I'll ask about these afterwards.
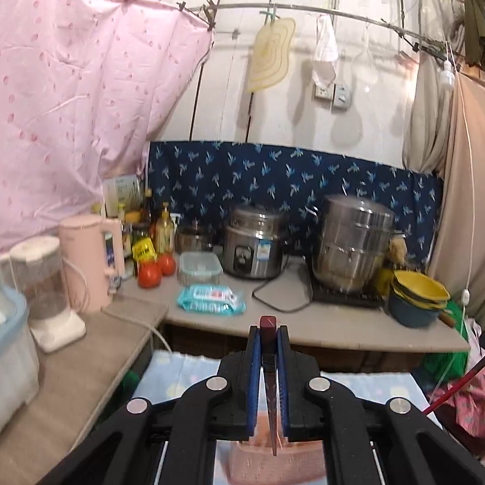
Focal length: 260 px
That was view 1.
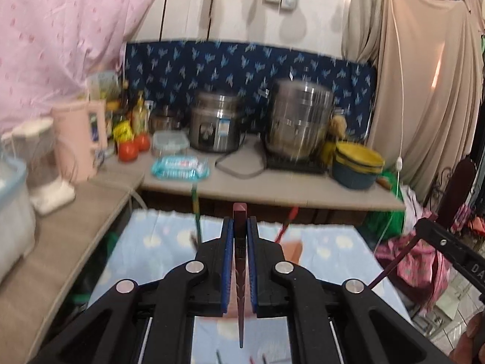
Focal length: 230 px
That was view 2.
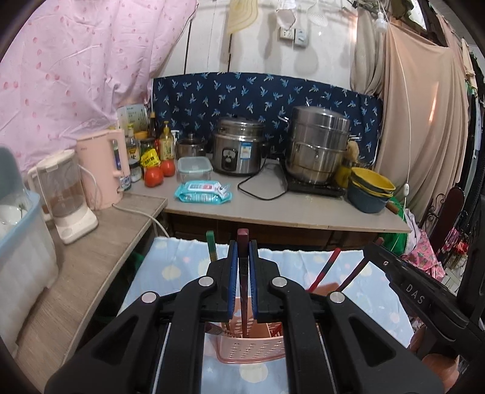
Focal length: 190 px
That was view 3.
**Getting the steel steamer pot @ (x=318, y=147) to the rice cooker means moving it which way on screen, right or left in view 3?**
Left.

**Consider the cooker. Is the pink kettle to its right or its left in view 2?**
Left.

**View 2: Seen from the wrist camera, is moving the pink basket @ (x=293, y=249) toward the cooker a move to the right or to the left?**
Left.

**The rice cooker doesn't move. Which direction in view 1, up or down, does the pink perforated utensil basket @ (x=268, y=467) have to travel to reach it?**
Up.

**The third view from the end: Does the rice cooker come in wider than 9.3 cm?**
Yes.

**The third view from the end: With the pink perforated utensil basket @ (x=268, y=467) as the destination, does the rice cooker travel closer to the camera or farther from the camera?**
Closer.

